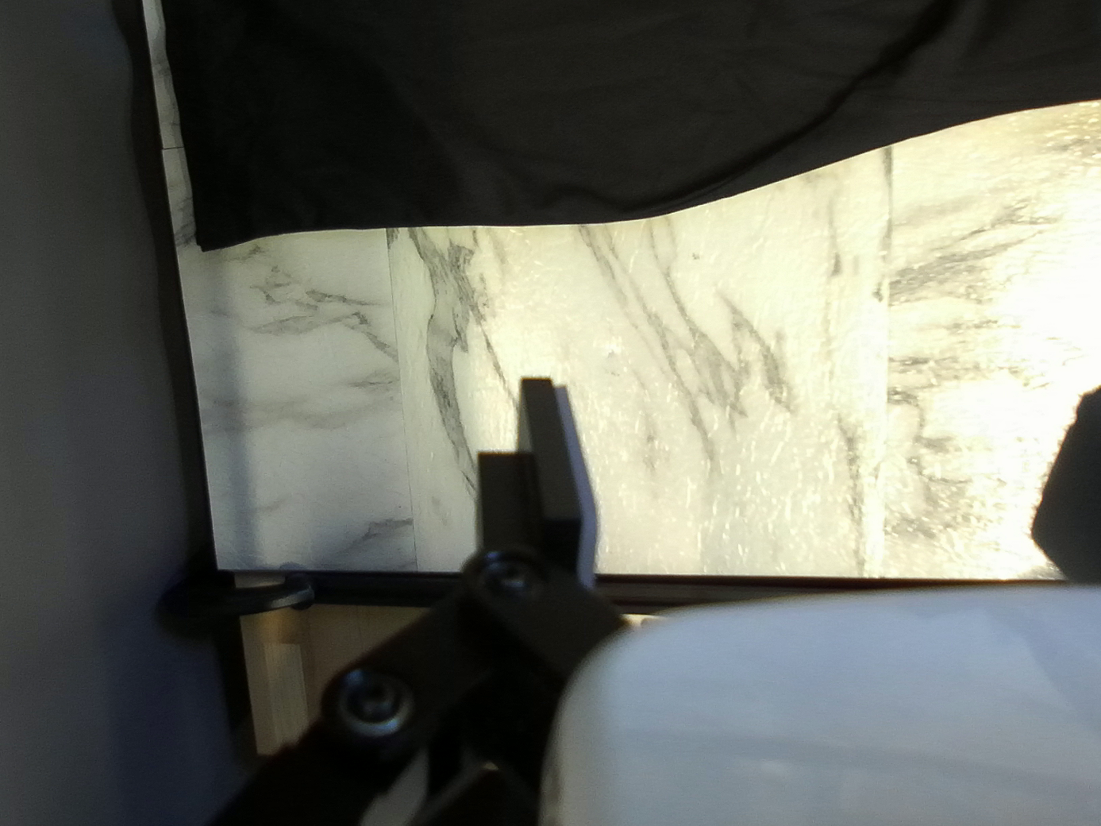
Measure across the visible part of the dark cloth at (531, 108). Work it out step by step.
Actual size ≈ 51.3 cm
Opposite edges: (180, 108), (1028, 108)
Size in pixels = 1028 − 180 = 848 px
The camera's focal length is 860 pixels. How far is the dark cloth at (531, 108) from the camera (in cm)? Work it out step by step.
Distance = focal length × actual size / size in pixels = 860 × 51.3 / 848 = 52.0 cm
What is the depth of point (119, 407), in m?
0.58
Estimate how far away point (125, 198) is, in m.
0.59
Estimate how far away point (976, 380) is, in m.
0.51
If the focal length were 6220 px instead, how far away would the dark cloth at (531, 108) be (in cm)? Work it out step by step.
Distance = focal length × actual size / size in pixels = 6220 × 51.3 / 848 = 376.3 cm
